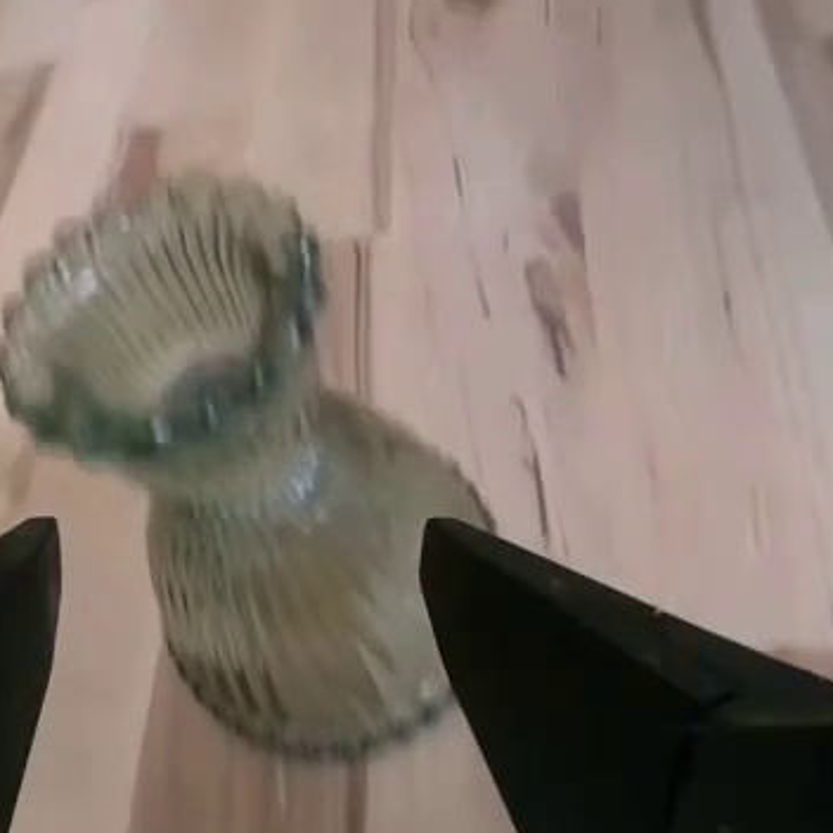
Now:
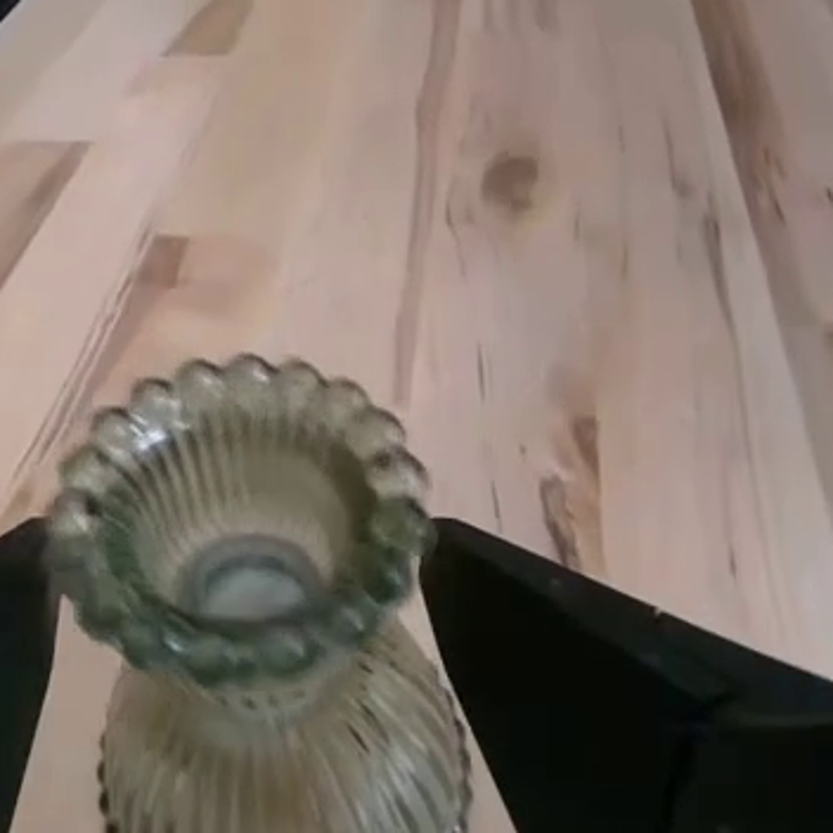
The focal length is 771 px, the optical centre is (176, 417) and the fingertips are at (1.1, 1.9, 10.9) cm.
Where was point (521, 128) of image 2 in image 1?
out of view
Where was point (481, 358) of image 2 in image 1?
[457, 165]
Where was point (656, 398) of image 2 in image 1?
[641, 162]
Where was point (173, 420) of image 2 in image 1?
[99, 261]
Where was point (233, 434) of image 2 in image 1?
[158, 261]
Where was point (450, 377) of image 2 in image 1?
[428, 192]
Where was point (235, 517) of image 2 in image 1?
[189, 341]
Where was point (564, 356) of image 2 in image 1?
[541, 141]
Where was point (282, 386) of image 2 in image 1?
[188, 199]
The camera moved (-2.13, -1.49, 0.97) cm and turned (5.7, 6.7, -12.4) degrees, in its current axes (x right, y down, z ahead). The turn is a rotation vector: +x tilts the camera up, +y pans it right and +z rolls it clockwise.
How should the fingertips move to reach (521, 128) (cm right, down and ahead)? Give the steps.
Same point in image 1: out of view, so can't triangulate
Depth ≈ 27.2 cm
Right of the camera ≈ 12.3 cm
Down from the camera ≈ -10.3 cm
Offset = (right, down, depth) - fingertips = (12.3, -10.3, 27.2) - (1.1, 1.9, 10.9) = (11.2, -12.2, 16.3) cm
Between the fingers? no
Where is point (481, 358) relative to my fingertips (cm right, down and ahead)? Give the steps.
Same point in image 1: (457, 165)
Lens distortion: small
Without the rotation = (457, 165) rotated by (-5.7, -6.7, 12.4) degrees = (390, 307)
Parallax in x = 390 - 481 = -91 px
Pixels from centre = 390 - 176 = 214 px
Depth = (focal length × move right - pixels from centre × move ahead) / parallax = (771 × (-2.13) - 214 × 0.97) / (-91) = (-1642.23 - 207.58) / (-91) = -1849.81 / (-91) = 20.3 cm
Right of the camera = (x - centre x) × depth / focal length = (481 - 176) × 20.3 / 771 = 8.0 cm
Down from the camera = (y - centre y) × depth / focal length = (358 - 417) × 20.3 / 771 = -1.6 cm
Offset = (right, down, depth) - fingertips = (8.0, -1.6, 20.3) - (1.1, 1.9, 10.9) = (6.9, -3.5, 9.4) cm
Between the fingers? no
